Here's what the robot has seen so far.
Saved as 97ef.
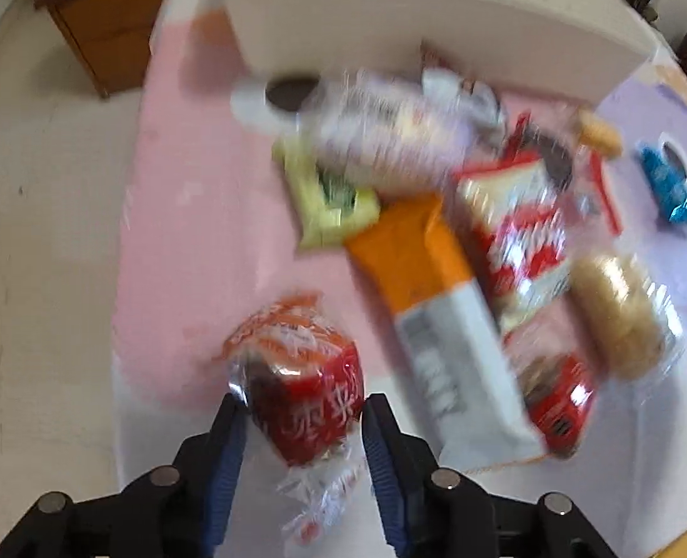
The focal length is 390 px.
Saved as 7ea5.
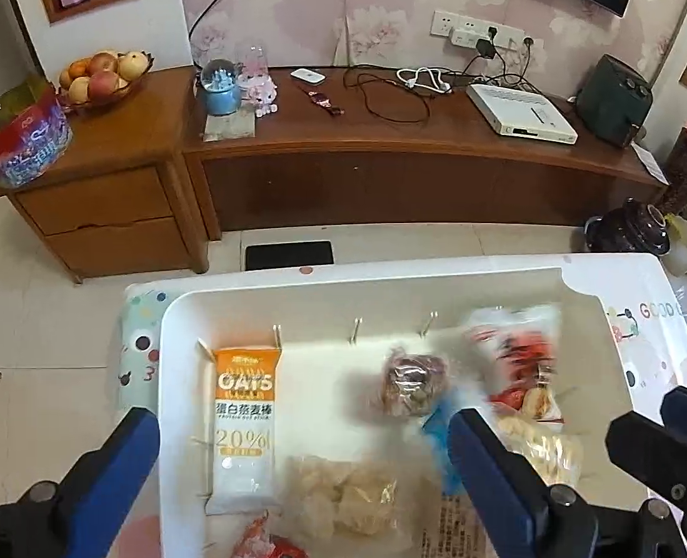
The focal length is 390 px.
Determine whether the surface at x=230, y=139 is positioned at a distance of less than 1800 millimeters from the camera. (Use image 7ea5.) Yes
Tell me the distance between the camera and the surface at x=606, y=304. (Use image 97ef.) About 181 millimeters.
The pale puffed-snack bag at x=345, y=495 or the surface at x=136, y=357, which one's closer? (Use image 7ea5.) Closer: the pale puffed-snack bag at x=345, y=495
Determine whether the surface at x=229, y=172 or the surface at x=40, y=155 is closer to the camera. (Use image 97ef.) Looks like the surface at x=229, y=172.
